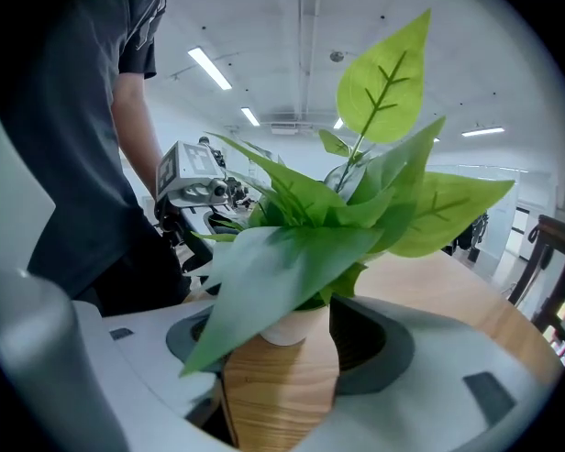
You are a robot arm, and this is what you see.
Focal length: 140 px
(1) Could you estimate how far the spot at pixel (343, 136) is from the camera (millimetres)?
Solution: Roughly 4243 mm from the viewpoint.
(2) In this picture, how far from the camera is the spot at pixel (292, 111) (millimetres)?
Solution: Depth: 3760 mm.
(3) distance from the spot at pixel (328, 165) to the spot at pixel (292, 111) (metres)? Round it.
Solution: The distance is about 2.34 m.
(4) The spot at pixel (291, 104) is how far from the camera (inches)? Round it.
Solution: 134 in.
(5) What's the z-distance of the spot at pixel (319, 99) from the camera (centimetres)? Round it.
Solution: Somewhere near 314 cm.
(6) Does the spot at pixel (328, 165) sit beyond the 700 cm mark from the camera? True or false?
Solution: false
